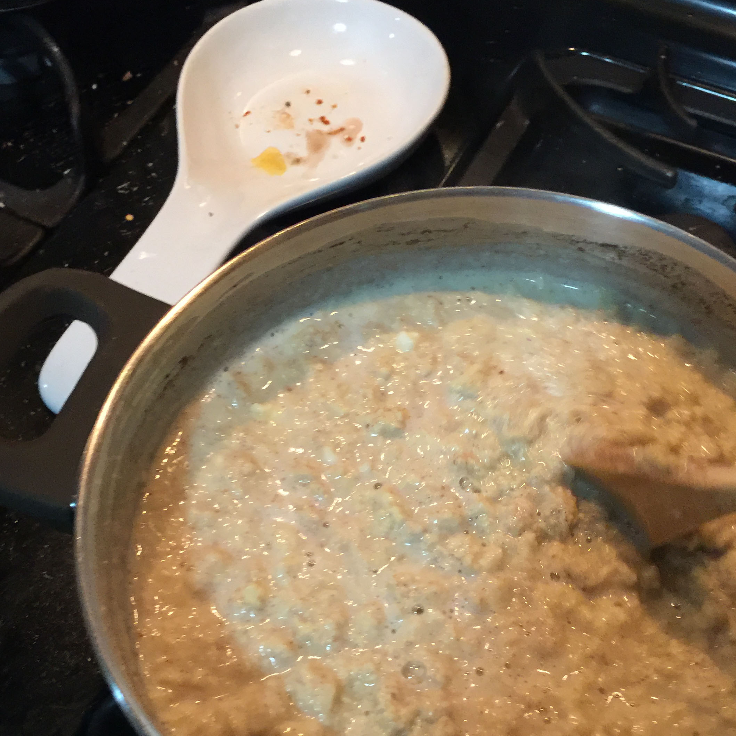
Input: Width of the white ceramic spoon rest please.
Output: 88 mm.
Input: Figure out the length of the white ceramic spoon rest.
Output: 225 mm.
